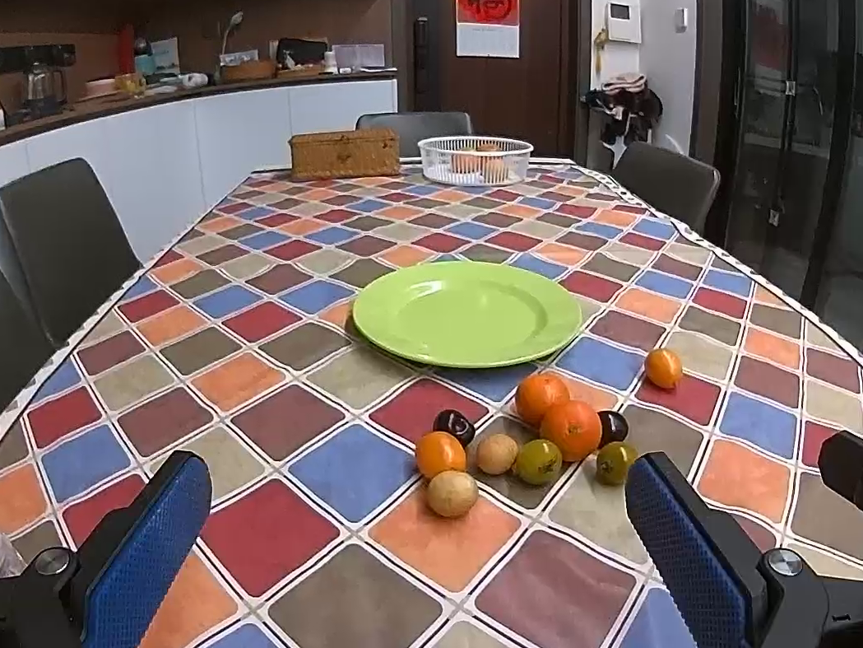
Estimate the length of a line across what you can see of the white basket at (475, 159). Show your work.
Real span ≈ 23.8 cm
Edge pixels: (420, 160), (529, 160)
Span in pixels = 529 − 420 = 109 px
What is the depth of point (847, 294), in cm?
118.5
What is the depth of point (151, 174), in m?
1.577
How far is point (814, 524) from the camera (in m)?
0.239
